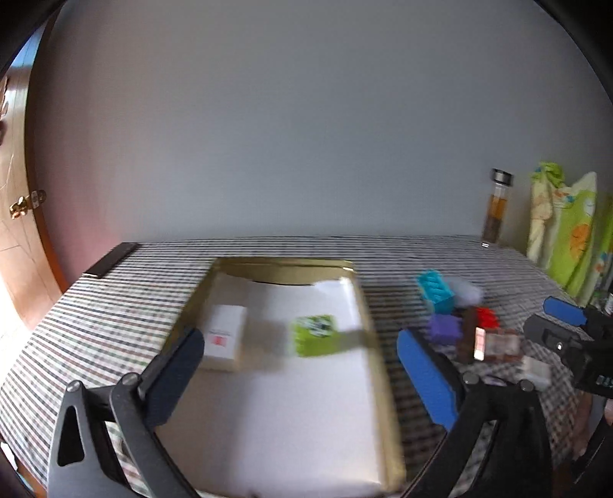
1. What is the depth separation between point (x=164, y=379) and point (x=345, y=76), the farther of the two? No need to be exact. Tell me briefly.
From the camera, point (x=345, y=76) is more distant than point (x=164, y=379) by 30 cm.
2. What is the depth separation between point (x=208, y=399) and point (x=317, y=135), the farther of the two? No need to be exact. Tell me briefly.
From the camera, point (x=317, y=135) is more distant than point (x=208, y=399) by 25 cm.
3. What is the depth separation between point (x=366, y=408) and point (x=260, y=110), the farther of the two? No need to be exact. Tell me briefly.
From the camera, point (x=260, y=110) is more distant than point (x=366, y=408) by 23 cm.
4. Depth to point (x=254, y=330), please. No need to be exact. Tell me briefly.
Point (x=254, y=330) sits 26 cm from the camera.
